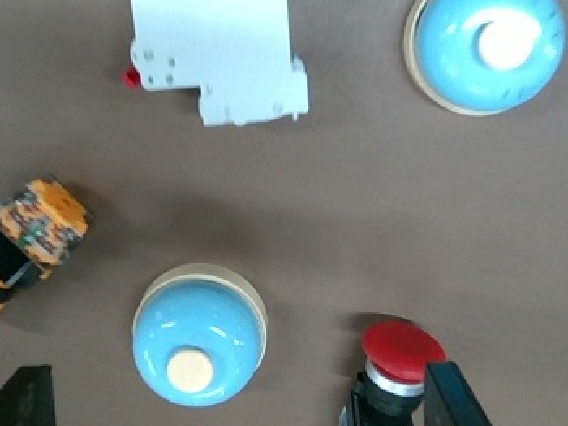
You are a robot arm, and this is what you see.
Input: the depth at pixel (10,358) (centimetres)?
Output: Roughly 32.0 cm.
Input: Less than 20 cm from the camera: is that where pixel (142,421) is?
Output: No.
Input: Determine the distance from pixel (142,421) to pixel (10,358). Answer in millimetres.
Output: 73 mm or so.
